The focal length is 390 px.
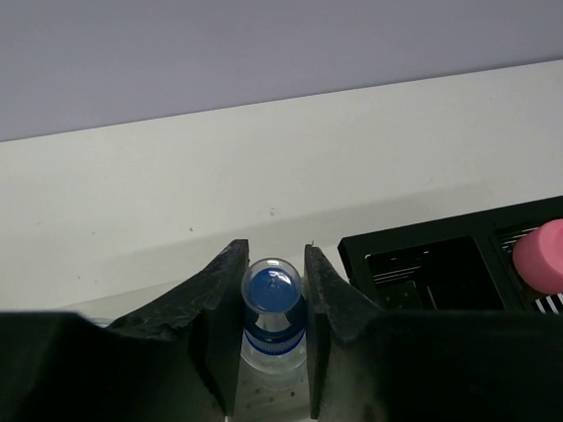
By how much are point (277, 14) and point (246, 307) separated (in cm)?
33.0

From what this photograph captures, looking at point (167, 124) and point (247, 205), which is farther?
point (167, 124)

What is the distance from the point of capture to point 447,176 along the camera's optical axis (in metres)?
0.432

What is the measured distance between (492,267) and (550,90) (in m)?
0.405

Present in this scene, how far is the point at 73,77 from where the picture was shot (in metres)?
0.370

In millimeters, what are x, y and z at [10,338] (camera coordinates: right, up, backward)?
(-23, -11, -33)

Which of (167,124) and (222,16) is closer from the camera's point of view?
(222,16)

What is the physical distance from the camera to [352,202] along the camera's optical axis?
40.8 centimetres

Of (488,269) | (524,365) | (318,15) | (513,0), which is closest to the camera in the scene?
(524,365)

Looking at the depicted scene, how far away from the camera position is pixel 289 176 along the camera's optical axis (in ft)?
1.372

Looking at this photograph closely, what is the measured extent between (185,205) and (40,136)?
0.181m

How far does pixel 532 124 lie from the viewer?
479 mm

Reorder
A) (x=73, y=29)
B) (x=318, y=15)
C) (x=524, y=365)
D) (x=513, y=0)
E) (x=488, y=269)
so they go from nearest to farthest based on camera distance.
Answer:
(x=524, y=365), (x=488, y=269), (x=73, y=29), (x=318, y=15), (x=513, y=0)

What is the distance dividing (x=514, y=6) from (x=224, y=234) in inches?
16.28

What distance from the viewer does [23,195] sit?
1.273ft

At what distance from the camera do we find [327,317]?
7.9cm

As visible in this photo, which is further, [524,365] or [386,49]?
[386,49]

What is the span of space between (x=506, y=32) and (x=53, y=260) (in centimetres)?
56.2

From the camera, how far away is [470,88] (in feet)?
1.641

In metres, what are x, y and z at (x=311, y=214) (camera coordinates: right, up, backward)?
(0.031, -0.004, -0.398)

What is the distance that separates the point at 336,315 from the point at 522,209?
9.56 inches

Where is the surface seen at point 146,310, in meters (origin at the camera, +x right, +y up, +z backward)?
(-0.029, -0.021, -0.084)

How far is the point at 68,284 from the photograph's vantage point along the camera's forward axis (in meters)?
0.350
